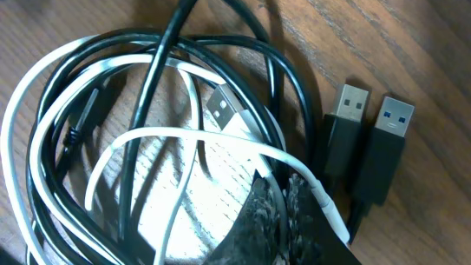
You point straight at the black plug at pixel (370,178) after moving 36 mm to the right and 4 mm up.
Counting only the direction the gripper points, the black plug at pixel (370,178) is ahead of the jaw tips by 13 mm.
